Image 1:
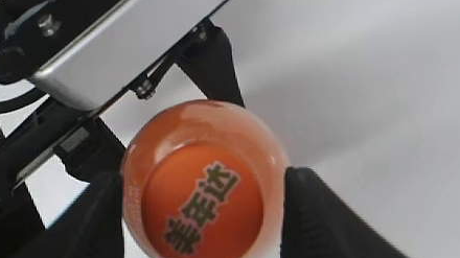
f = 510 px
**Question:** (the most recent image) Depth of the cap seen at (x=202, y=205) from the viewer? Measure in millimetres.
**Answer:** 116 millimeters

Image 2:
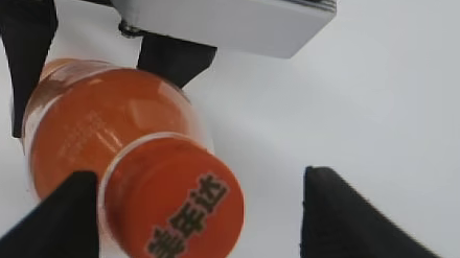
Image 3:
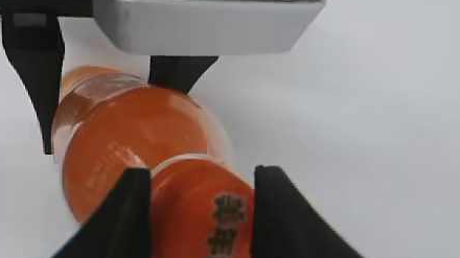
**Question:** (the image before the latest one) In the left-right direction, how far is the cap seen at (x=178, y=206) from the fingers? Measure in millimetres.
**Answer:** Left by 6 millimeters

